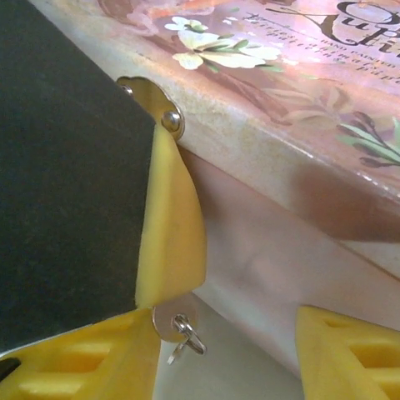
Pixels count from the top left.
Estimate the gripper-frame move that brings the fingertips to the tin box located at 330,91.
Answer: right 2.6 centimetres, up 6.1 centimetres, forward 1.9 centimetres
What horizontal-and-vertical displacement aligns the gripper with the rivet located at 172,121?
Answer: left 1.4 centimetres, up 5.4 centimetres
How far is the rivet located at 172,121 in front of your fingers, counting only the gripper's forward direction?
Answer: 1.3 centimetres
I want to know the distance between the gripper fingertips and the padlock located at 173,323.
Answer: 1.6 centimetres
